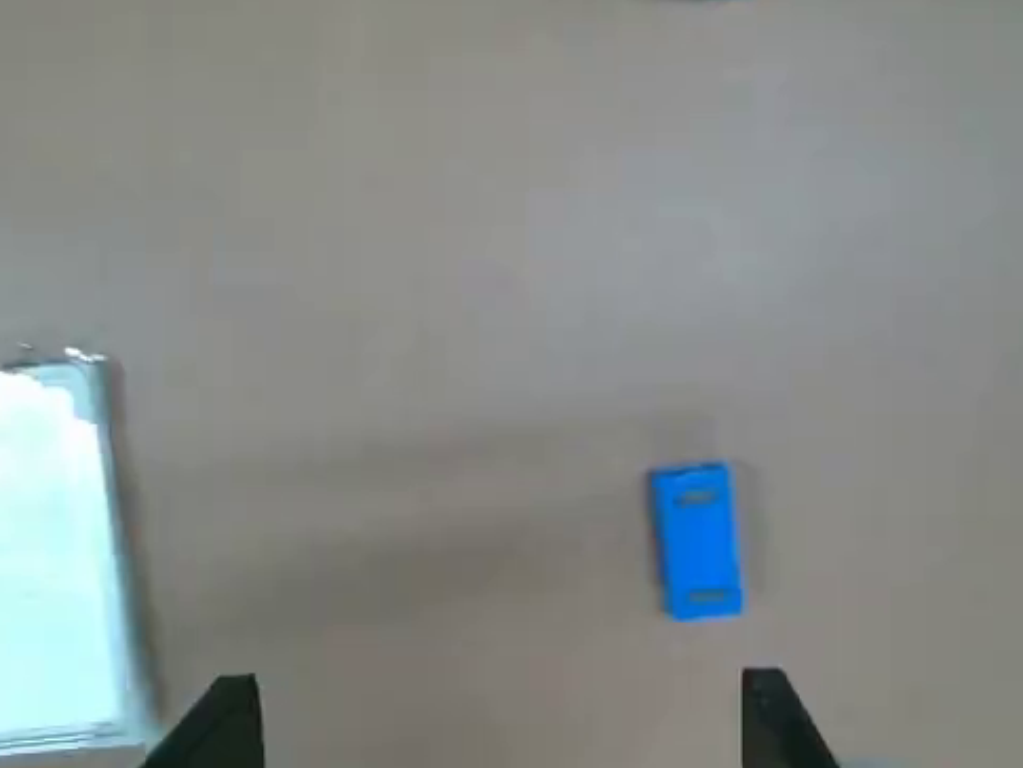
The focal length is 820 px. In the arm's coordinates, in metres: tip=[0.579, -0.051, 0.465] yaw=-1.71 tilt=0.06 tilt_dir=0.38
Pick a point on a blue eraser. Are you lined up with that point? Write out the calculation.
Blue eraser: at (692, 496)
Going straight down, the gripper lands at: (563, 425)
Gap right in the picture ≈ 0.092 m
Gap up in the picture ≈ -0.048 m
Picture right, in the arm's axes = (cos(yaw), sin(yaw)) = (cos(-1.71), sin(-1.71)) = (-0.139, -0.990)
Picture up, in the arm's axes = (-sin(yaw), cos(yaw)) = (0.990, -0.139)
Move = gap right × picture right + gap up × picture up = 0.092 × (-0.139, -0.990) + (-0.048) × (0.990, -0.139) = (-0.060, -0.084) m
Goal = tip + move = (0.579, -0.051) + (-0.060, -0.084) = (0.519, -0.135) m
Length of the move = √((-0.060)² + (-0.084)²) = 0.103 m
Lined up (within 0.02 m)? 0.103 ≥ 0.02, so no
